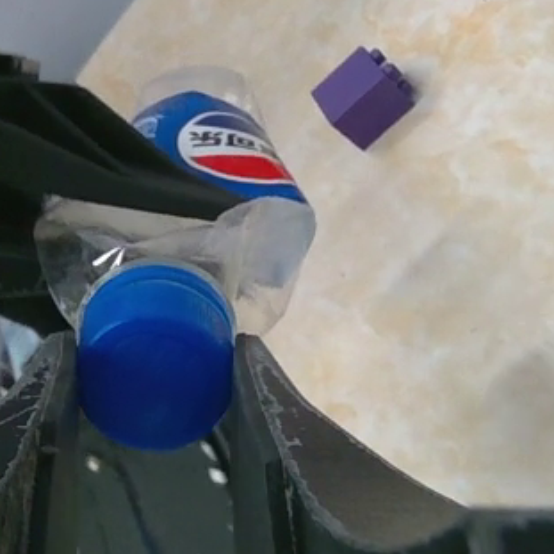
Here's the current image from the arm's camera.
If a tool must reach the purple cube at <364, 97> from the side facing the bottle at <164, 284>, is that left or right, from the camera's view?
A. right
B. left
B. left
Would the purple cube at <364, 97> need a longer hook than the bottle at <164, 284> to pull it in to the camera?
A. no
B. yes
B. yes
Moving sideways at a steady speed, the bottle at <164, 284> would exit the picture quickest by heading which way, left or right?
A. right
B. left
B. left
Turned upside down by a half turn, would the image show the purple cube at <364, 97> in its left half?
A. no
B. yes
B. yes
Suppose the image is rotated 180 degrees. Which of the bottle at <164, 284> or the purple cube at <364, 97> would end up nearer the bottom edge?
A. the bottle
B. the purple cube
B. the purple cube
